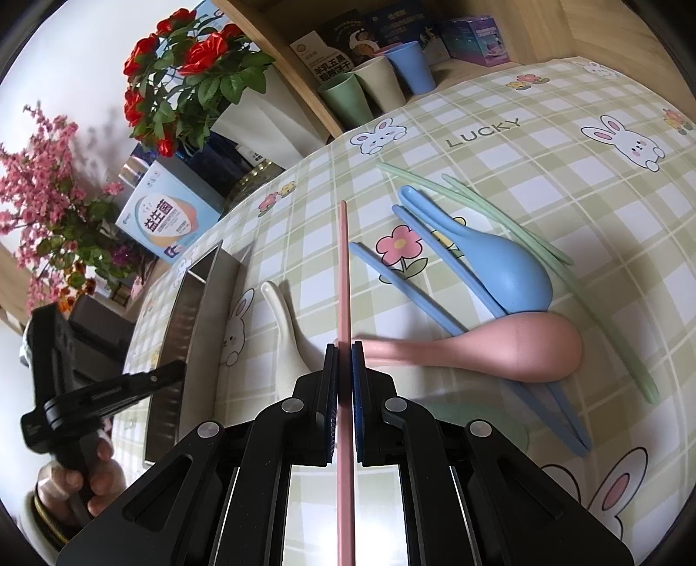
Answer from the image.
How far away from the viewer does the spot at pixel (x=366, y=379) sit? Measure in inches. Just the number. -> 3.5
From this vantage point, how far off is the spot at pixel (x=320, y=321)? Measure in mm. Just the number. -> 208
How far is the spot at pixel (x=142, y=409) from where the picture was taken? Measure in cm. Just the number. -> 32.4
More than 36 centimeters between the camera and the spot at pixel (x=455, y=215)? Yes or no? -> No.
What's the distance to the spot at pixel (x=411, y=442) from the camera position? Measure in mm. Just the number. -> 61
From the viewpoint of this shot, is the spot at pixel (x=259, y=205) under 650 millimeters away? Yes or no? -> Yes.
